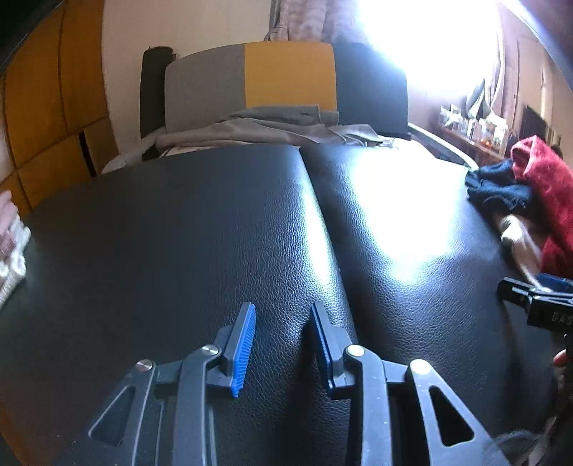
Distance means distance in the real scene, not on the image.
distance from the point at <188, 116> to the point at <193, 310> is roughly 93.3 cm
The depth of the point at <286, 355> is 11.2 cm.
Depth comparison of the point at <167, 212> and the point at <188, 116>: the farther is the point at <188, 116>.
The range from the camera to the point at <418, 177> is 29.4 cm.
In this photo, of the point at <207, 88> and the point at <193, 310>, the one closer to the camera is the point at <193, 310>.
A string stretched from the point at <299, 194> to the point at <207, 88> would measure 83.4 cm.
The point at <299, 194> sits 23.7 cm from the camera.
